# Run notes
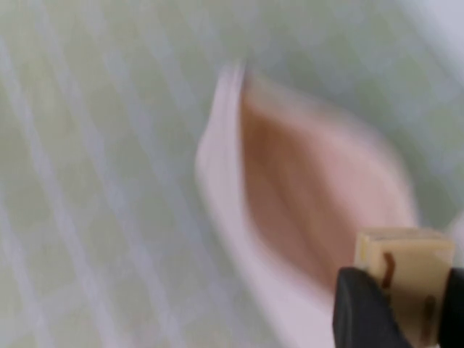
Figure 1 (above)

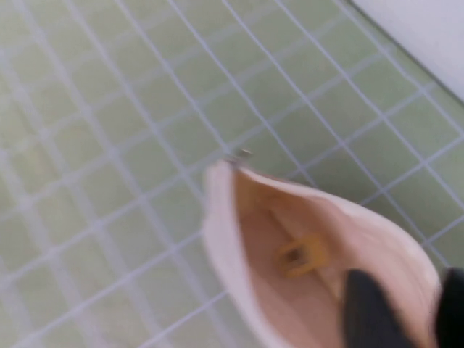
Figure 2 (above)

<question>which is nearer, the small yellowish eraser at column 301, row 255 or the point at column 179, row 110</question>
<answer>the small yellowish eraser at column 301, row 255</answer>
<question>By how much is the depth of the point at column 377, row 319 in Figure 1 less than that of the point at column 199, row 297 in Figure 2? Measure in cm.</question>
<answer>23.7 centimetres</answer>
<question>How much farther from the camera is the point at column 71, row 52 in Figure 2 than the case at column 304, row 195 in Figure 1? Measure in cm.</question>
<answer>6.4 centimetres</answer>
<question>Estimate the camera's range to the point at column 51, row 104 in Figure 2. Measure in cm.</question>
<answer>about 39.6 centimetres</answer>
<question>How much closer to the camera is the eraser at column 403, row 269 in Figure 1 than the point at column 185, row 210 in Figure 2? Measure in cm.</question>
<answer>24.6 centimetres</answer>
